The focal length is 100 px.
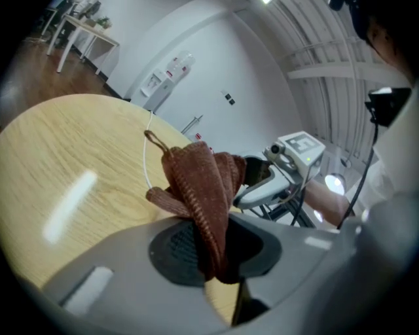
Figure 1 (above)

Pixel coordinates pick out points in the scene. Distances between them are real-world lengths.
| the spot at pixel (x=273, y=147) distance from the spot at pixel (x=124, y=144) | 0.27 metres |
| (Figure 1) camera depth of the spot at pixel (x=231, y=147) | 1.96 metres |
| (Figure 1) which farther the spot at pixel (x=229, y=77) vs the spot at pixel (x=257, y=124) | The spot at pixel (x=257, y=124) |
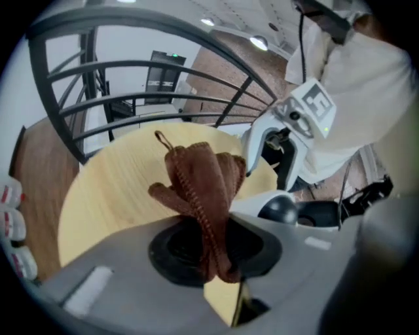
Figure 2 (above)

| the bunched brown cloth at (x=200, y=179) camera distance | 0.09 metres |
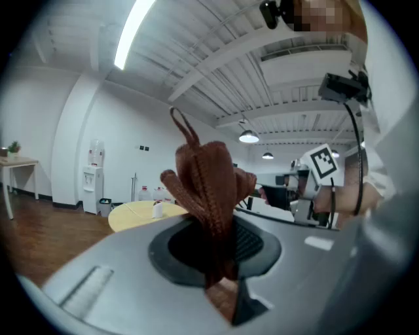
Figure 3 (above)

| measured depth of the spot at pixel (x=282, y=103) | 1.93 metres |
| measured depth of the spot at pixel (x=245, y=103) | 2.33 metres |
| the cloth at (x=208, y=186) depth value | 0.08 metres |
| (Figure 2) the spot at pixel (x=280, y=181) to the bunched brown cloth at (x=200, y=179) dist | 0.20 metres |
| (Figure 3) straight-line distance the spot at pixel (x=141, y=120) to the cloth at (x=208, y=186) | 2.45 metres |
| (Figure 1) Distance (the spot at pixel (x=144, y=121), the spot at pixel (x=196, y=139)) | 1.47 metres |
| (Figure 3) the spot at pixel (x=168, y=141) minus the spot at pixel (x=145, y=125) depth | 0.42 metres |
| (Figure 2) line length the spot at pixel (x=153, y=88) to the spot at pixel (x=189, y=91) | 1.97 metres |
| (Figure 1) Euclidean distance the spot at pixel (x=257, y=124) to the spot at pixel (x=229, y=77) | 1.01 metres |
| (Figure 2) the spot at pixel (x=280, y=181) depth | 0.20 metres |
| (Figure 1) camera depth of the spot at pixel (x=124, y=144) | 0.13 metres |
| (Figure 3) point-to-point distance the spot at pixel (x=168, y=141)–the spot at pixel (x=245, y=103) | 2.24 metres |
